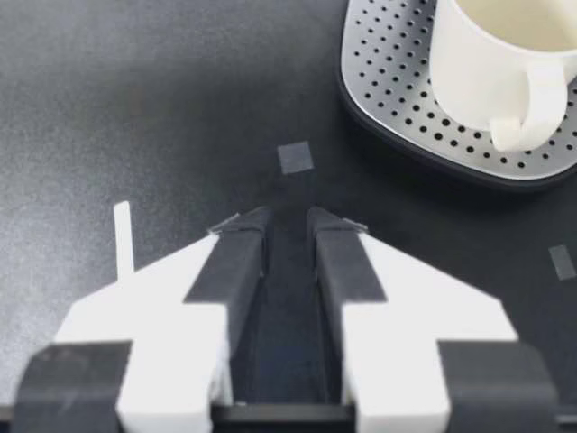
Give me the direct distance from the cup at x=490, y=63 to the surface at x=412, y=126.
The Euclidean distance from the cup at x=490, y=63 to the surface at x=412, y=126 measures 2.9 in.
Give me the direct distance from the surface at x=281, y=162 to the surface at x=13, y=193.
The Euclidean distance from the surface at x=281, y=162 to the surface at x=13, y=193 measures 6.5 in.
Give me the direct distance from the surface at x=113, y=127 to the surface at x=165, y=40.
The Euclidean distance from the surface at x=113, y=127 to the surface at x=165, y=40 measures 2.8 in.
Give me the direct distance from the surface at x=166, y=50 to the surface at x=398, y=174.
The Euclidean distance from the surface at x=166, y=50 to the surface at x=398, y=174 measures 6.8 in.
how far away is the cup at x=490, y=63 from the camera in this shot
From the viewpoint of this photo, the cup at x=490, y=63 is 9.7 in away.
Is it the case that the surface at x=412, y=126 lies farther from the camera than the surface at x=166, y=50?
no
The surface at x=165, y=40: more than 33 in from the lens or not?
no
